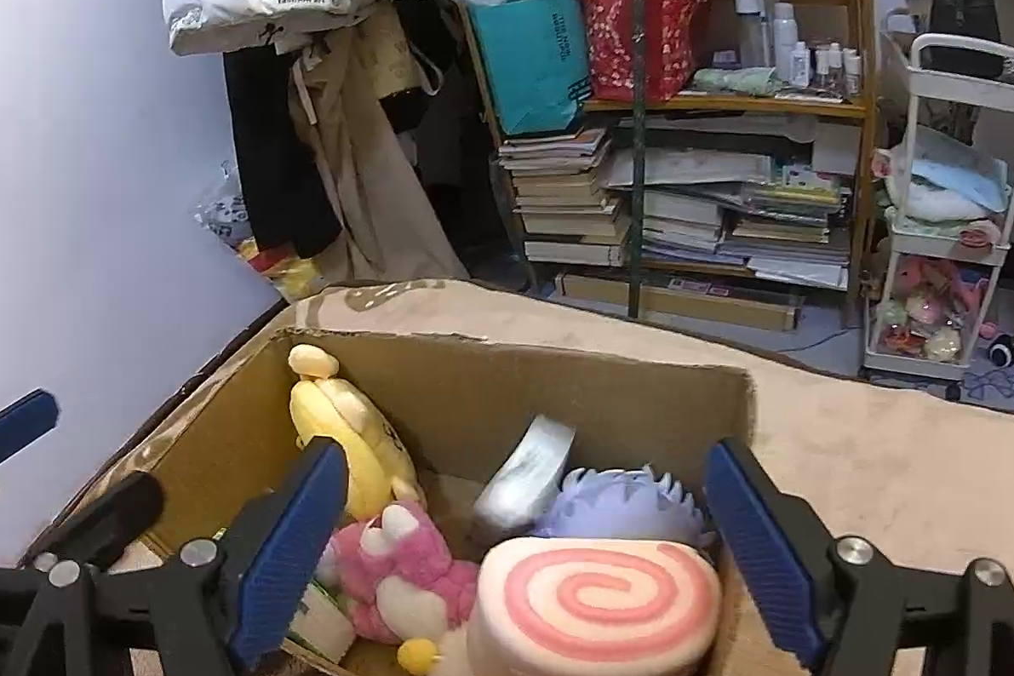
Using a depth slice that isolates whichever of the lilac plush and the pink swirl roll is nearer, would the slice exclude the pink swirl roll? Answer: no
If they were exactly equal in size, which would fill more of the frame: the pink swirl roll or the lilac plush? Answer: the pink swirl roll
